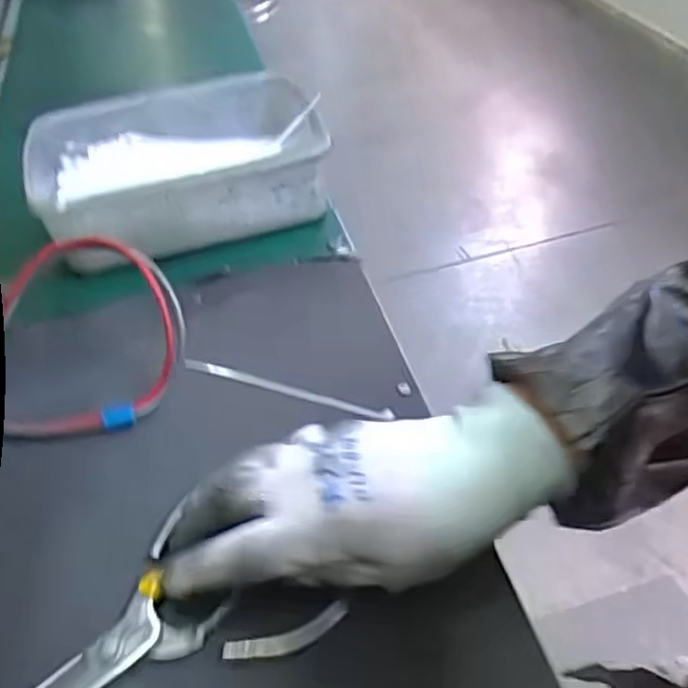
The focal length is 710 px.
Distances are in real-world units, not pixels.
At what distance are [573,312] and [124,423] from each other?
4.235 feet

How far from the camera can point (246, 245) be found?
0.55 meters

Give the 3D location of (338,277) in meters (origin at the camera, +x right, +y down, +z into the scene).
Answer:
(-0.004, -0.049, 0.512)

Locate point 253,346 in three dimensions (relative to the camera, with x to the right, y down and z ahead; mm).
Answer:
(-59, 1, 458)

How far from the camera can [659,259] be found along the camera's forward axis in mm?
1668

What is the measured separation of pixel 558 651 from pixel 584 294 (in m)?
0.82

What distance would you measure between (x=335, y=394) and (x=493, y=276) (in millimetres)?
1285

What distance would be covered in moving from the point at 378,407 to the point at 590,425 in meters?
0.15

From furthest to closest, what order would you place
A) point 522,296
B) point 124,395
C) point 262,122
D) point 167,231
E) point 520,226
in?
point 520,226 → point 522,296 → point 262,122 → point 167,231 → point 124,395

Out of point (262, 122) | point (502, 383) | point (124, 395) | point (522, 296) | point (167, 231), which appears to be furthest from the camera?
point (522, 296)

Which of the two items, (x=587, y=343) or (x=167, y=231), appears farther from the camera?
(x=167, y=231)

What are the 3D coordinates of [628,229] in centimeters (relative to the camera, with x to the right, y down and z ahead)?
(69.4, -28.0, 172.4)

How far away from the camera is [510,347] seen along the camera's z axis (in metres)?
1.46

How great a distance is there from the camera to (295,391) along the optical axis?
433mm

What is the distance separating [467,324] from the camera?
5.110 feet

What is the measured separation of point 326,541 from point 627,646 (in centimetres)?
94.6

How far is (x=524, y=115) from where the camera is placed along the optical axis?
2.25m

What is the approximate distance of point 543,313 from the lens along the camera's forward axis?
1.53 metres

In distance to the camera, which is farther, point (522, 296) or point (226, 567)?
point (522, 296)

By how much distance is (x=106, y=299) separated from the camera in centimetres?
55.5

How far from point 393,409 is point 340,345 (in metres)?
0.07

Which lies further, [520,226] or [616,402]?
[520,226]

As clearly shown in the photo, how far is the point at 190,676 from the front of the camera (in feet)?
1.10
